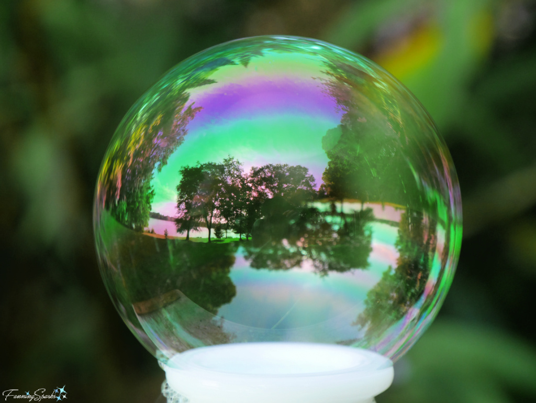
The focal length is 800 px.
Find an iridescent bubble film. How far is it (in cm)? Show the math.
Pixel: (276, 203)
Edge pixels: (97, 203), (459, 205)
Span in the image = sqrt((459 - 97)^2 + (205 - 203)^2) = 362 px
True span: about 6.5 cm
Depth = focal length * true span / span in the image = 800 * 6.5 / 362 = 14.4 cm
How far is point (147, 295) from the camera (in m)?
0.15
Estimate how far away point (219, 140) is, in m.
0.14
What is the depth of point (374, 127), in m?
0.15
